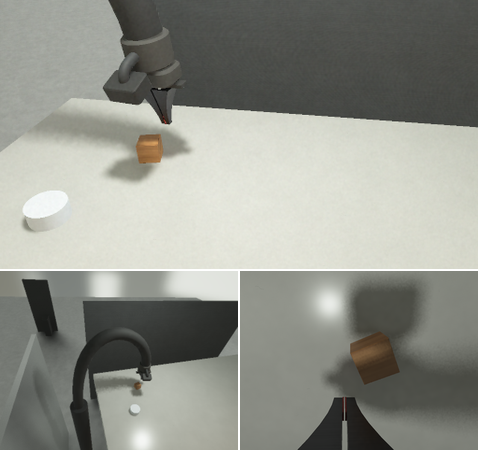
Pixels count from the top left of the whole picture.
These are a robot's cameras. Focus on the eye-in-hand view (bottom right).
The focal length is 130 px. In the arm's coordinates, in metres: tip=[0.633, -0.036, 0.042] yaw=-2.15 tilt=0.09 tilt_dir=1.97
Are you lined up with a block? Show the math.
Block: at (374, 357)
Going straight down, the gripper lands at: (346, 367)
Offset right in the picture ≈ 0.022 m
Offset up in the picture ≈ 0.023 m
Picture right, in the arm's axes = (cos(yaw), sin(yaw)) = (cos(-2.15), sin(-2.15)) = (-0.547, -0.837)
Picture up, in the arm's axes = (-sin(yaw), cos(yaw)) = (0.837, -0.547)
Move = offset right × picture right + offset up × picture up = 0.022 × (-0.547, -0.837) + 0.023 × (0.837, -0.547) = (0.007, -0.031) m
Goal = tip + move = (0.633, -0.036) + (0.007, -0.031) = (0.640, -0.067) m
Distance to move = √(0.007² + (-0.031)²) = 0.032 m
Lined up (within 0.02 m)? 0.032 ≥ 0.02, so no
